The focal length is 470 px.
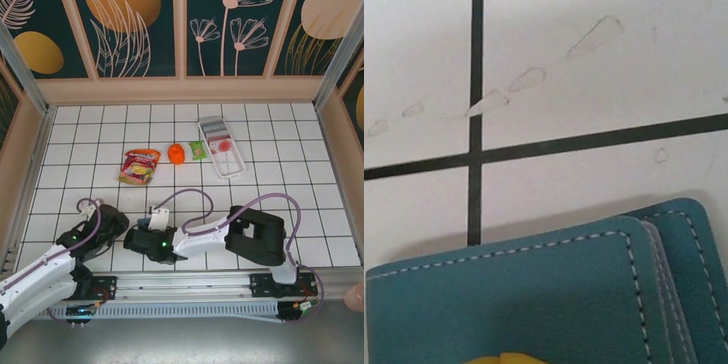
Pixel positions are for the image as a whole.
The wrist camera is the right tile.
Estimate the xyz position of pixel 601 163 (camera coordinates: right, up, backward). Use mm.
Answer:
(13, 4, -118)

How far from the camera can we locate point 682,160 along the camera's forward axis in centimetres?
11.3

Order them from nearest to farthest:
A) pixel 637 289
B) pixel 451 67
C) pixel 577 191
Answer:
1. pixel 637 289
2. pixel 577 191
3. pixel 451 67

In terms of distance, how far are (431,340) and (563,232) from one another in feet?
0.135

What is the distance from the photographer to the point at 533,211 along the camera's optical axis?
0.119 m

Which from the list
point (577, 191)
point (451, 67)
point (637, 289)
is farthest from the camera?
point (451, 67)

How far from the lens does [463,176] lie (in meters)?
0.128

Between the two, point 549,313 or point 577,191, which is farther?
point 577,191

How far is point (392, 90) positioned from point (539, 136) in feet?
0.173

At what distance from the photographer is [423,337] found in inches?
4.16

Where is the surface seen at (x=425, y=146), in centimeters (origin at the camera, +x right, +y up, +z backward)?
(-3.5, 1.0, -13.4)

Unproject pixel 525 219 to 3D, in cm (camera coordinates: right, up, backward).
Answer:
(-0.5, -1.0, -11.9)

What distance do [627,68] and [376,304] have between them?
0.284ft

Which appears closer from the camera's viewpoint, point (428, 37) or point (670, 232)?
point (670, 232)

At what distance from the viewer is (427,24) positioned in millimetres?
148

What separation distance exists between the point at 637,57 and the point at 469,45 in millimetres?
49

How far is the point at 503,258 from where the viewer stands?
100 millimetres

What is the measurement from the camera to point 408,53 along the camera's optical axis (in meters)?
0.146

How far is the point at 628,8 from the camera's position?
12.9 centimetres

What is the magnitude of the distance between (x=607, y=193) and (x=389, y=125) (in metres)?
0.070

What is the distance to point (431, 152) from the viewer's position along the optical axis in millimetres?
133

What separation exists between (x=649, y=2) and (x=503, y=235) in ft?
0.233

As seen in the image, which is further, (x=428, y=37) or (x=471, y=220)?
(x=428, y=37)
